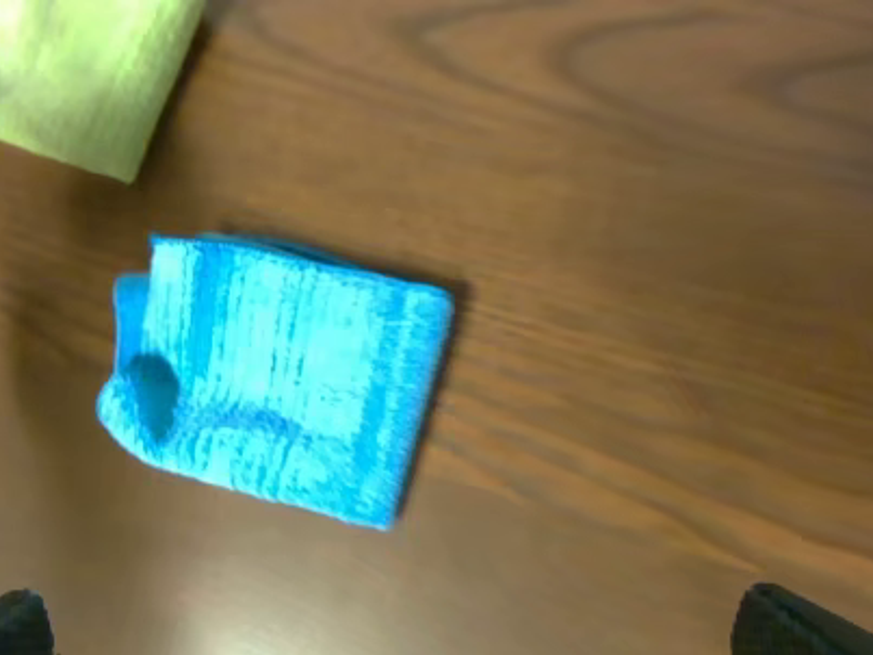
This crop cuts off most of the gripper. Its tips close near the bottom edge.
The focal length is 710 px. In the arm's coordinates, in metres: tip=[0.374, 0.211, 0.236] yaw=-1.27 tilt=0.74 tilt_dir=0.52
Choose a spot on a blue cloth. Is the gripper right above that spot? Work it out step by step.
Blue cloth: pixel (267, 389)
Going straight down, the gripper lands at: (484, 610)
Error right in the image ≈ -0.098 m
Error up in the image ≈ 0.103 m
Image right, in the arm's axes = (cos(yaw), sin(yaw)) = (cos(-1.27), sin(-1.27)) = (0.296, -0.955)
Image up, in the arm's axes = (-sin(yaw), cos(yaw)) = (0.955, 0.296)
Move = error right × image right + error up × image up = -0.098 × (0.296, -0.955) + 0.103 × (0.955, 0.296) = (0.069, 0.124) m
New position = tip + move = (0.374, 0.211) + (0.069, 0.124) = (0.443, 0.335) m
Length of the move = √(0.069² + 0.124²) = 0.142 m
Lined up (within 0.02 m)? 0.142 ≥ 0.02, so no
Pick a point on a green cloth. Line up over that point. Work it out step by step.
Green cloth: pixel (55, 83)
Going straight down, the gripper lands at: (484, 610)
Error right in the image ≈ -0.237 m
Error up in the image ≈ 0.296 m
Image right, in the arm's axes = (cos(yaw), sin(yaw)) = (cos(-1.27), sin(-1.27)) = (0.296, -0.955)
Image up, in the arm's axes = (-sin(yaw), cos(yaw)) = (0.955, 0.296)
Move = error right × image right + error up × image up = -0.237 × (0.296, -0.955) + 0.296 × (0.955, 0.296) = (0.213, 0.314) m
New position = tip + move = (0.374, 0.211) + (0.213, 0.314) = (0.587, 0.525) m
Length of the move = √(0.213² + 0.314²) = 0.379 m
Lined up before the move (within 0.02 m)? 0.379 ≥ 0.02, so no
